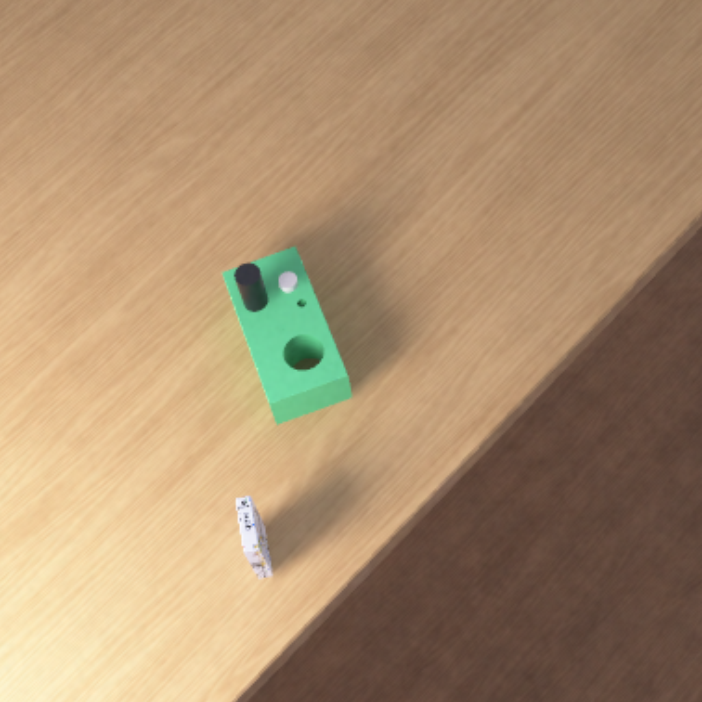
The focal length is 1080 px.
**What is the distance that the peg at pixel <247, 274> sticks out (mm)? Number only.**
41

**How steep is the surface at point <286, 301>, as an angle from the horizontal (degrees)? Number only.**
1

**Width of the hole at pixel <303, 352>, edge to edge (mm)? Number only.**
34

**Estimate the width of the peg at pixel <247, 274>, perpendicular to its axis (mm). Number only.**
21

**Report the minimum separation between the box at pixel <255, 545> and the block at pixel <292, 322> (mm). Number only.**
88

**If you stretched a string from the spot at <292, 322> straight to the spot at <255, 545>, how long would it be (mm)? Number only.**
204

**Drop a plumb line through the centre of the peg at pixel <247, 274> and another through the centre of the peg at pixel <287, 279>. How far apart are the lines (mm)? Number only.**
31

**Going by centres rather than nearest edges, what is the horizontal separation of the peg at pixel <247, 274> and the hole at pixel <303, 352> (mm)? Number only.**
66

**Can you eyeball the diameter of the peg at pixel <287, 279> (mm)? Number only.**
16

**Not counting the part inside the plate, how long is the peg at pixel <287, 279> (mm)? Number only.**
7

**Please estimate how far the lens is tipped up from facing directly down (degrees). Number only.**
29

